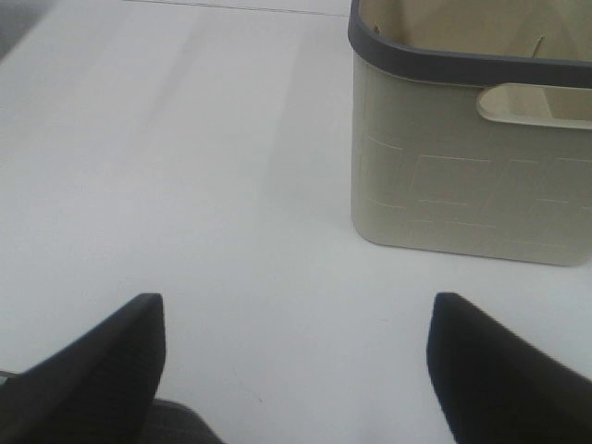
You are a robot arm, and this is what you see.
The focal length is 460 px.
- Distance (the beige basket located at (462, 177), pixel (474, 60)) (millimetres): 101
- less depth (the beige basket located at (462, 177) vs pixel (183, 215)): beige basket located at (462, 177)
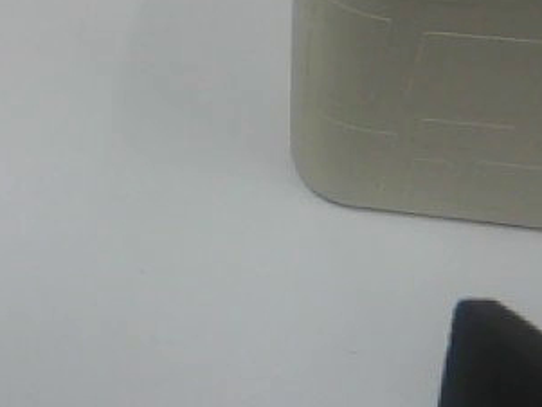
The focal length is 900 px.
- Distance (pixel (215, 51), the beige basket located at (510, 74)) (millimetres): 195
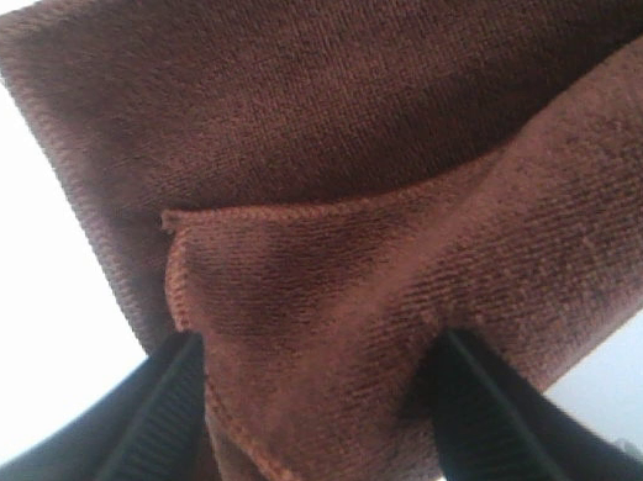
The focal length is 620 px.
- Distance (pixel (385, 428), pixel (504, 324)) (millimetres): 30
